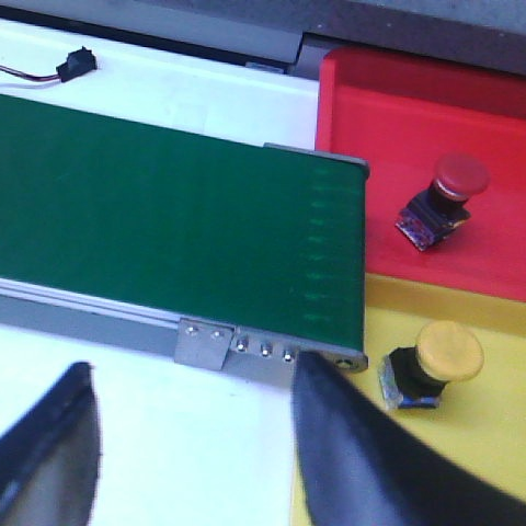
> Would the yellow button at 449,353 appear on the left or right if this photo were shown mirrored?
left
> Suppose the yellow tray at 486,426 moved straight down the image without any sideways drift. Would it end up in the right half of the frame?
yes
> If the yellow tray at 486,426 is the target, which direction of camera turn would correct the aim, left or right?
right
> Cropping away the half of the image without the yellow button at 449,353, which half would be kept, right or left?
right
